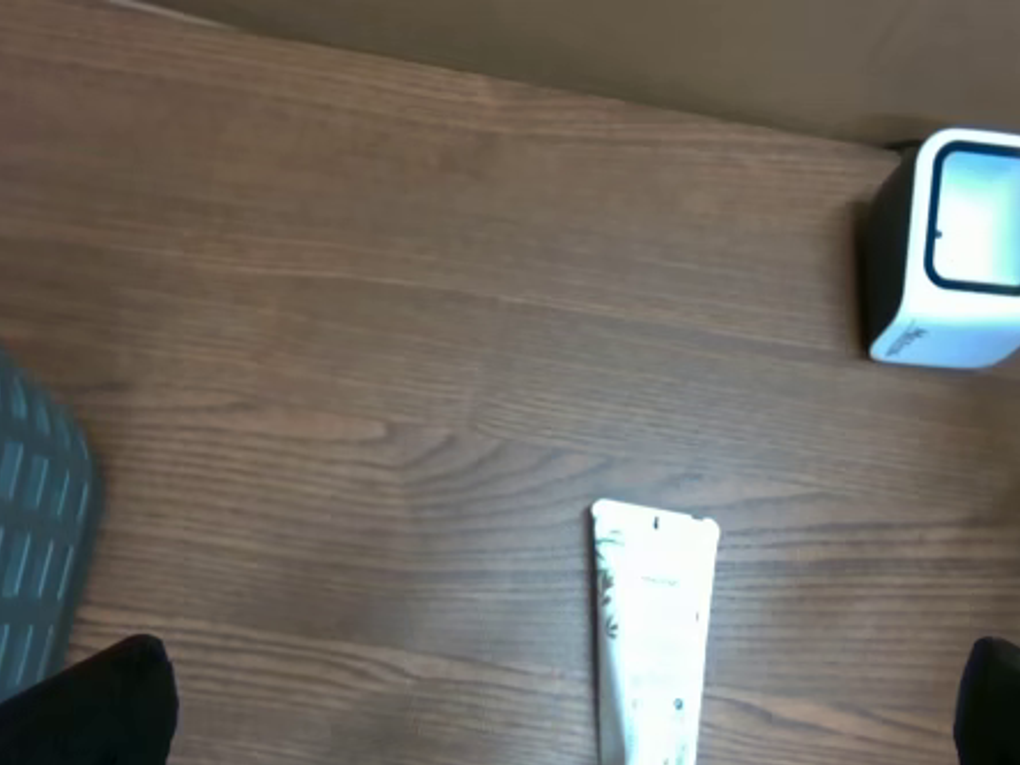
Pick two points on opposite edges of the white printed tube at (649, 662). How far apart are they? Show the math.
Actual span ≈ 5.5 cm
Endpoints: (600, 662), (704, 662)
Span in the image = 704 - 600 = 104 px
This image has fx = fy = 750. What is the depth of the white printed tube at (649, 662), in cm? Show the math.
Distance from the camera = focal length * actual span / span in the image = 750 * 5.5 / 104 = 39.7 cm
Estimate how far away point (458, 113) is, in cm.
50.2
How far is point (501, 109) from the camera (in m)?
0.506
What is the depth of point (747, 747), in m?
0.403
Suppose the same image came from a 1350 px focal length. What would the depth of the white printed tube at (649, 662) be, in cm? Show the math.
Distance from the camera = focal length * actual span / span in the image = 1350 * 5.5 / 104 = 71.4 cm
